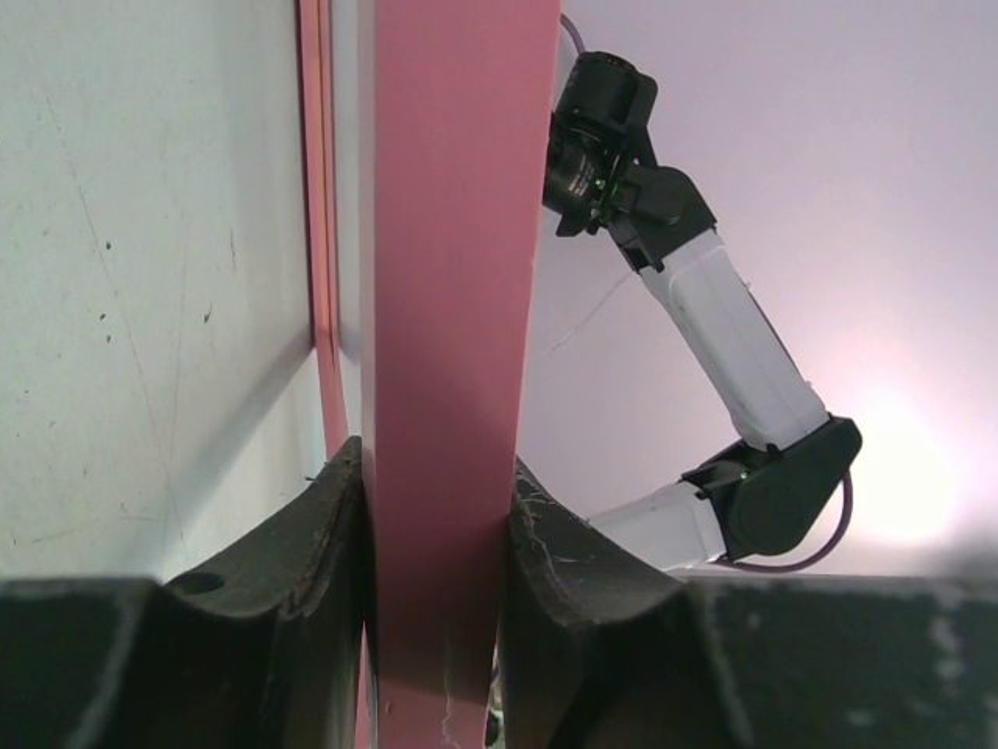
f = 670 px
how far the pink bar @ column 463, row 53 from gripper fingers Around 9.4cm to the pink bar @ column 463, row 53.
